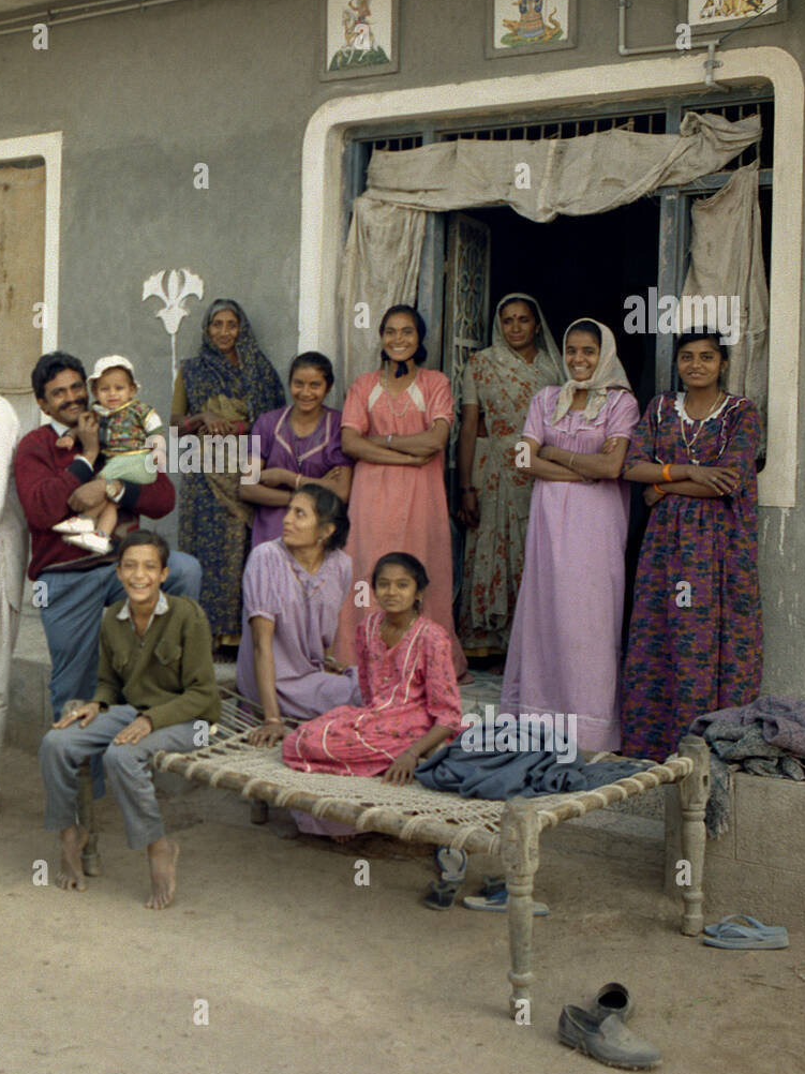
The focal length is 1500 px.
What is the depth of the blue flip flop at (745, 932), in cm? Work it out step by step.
Opposite edges: (703, 931), (788, 934)
Physical size ≈ 26.3 cm
Size in the image = √((788 - 703)² + (934 - 931)²) = 85 px
Depth = focal length · physical size / size in the image = 1500 · 26.3 / 85 = 464.1 cm
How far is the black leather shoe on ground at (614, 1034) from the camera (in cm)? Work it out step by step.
Opposite edges: (558, 1020), (660, 1057)
Physical size ≈ 27.7 cm
Size in the image = √((660 - 558)² + (1057 - 1020)²) = 109 px
Depth = focal length · physical size / size in the image = 1500 · 27.7 / 109 = 381.2 cm
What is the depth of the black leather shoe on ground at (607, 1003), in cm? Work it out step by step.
Opposite edges: (589, 1003), (631, 1003)
Physical size ≈ 10.9 cm
Size in the image = 631 - 589 = 42 px
Depth = focal length · physical size / size in the image = 1500 · 10.9 / 42 = 389.3 cm
